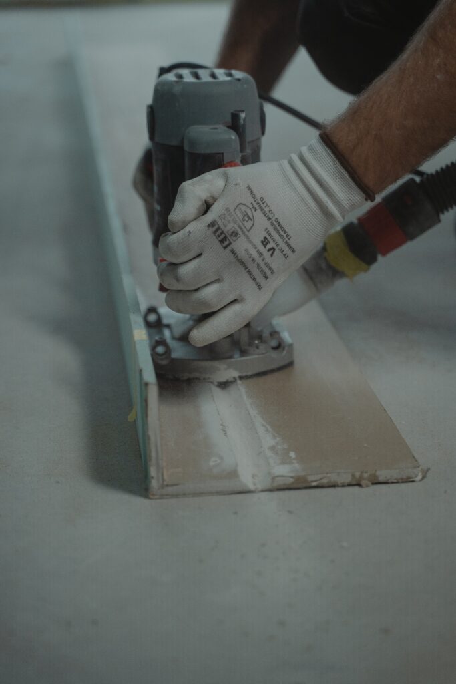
The width of the white work glove at pixel (248, 234) is eleven centimetres.
When the yellow tape on hose at pixel (343, 256) and the white work glove at pixel (248, 234) are compared by camera distance, the farther is the yellow tape on hose.
Based on the photo, the length of the yellow tape on hose at pixel (343, 256) is estimated at five centimetres.
A string stretched from the electric sander at pixel (188, 153) to the metal sander base plate at pixel (217, 354) would measure eighteen centimetres.
In the real world, the longest dimension of the electric sander at pixel (188, 153) is about twenty-seven centimetres.
From the lens, the metal sander base plate at pixel (217, 354) is about one hundred two centimetres away.
